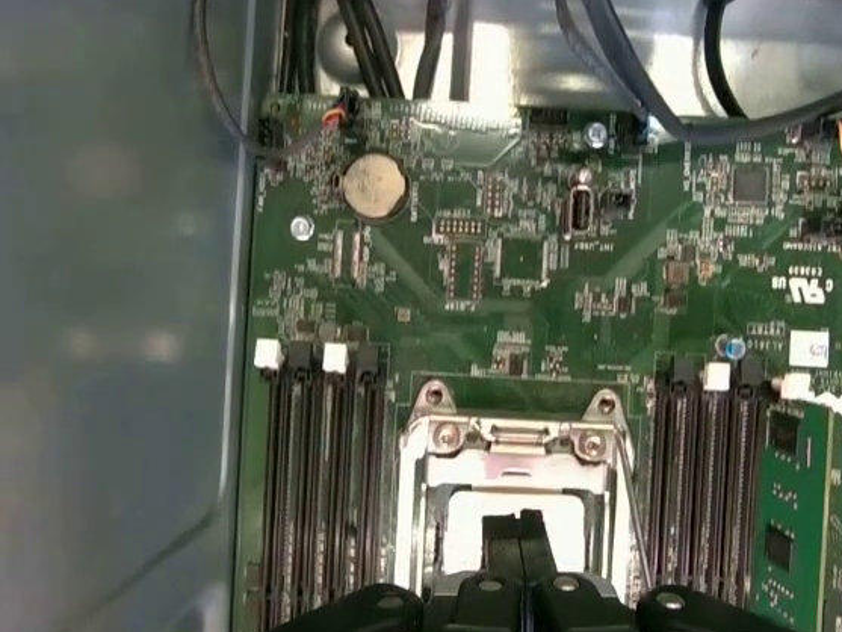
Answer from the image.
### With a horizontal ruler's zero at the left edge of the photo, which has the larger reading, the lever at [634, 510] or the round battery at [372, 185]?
The lever.

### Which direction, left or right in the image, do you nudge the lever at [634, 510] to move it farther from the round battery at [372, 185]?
Right.

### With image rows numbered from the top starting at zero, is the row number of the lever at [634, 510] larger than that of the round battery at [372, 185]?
Yes.

